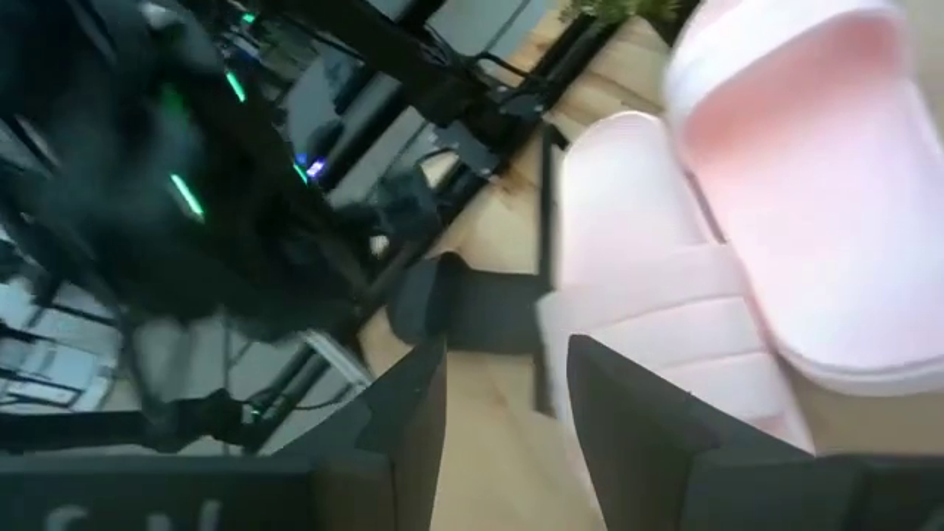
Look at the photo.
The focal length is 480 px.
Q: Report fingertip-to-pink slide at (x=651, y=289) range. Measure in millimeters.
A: 118 mm.
